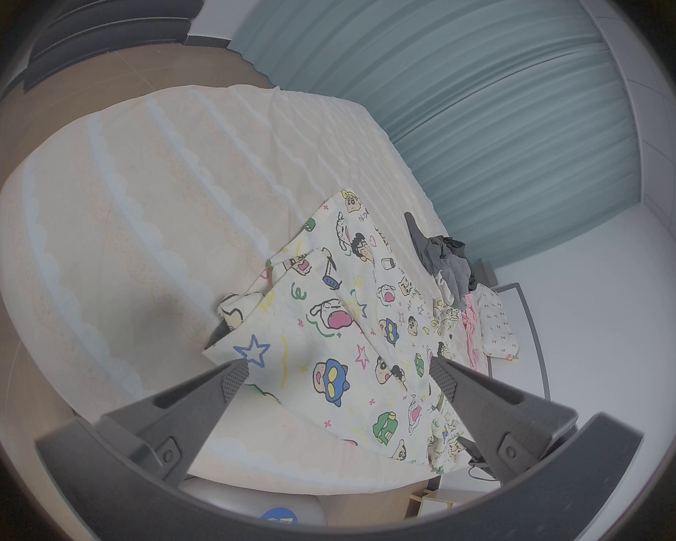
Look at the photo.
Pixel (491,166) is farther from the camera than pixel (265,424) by 977 millimetres.
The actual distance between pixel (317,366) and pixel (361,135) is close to 736 millimetres.
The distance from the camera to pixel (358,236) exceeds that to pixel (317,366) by 157 millimetres.
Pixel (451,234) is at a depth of 1641 millimetres.
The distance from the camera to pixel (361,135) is 599 millimetres.
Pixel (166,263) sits 107 millimetres from the camera.
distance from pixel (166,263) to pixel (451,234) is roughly 1990 millimetres
